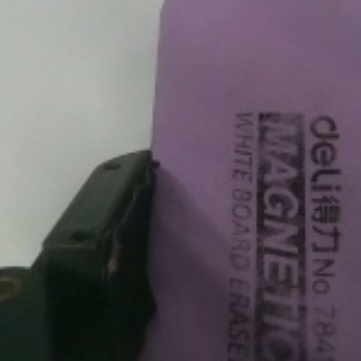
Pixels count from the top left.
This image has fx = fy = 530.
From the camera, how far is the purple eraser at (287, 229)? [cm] About 8.2 cm
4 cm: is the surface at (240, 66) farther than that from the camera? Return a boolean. True
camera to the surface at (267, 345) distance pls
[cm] About 7.9 cm
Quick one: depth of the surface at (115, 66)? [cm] About 14.3 cm
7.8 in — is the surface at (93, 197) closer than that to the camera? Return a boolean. True
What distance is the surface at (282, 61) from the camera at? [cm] About 8.9 cm
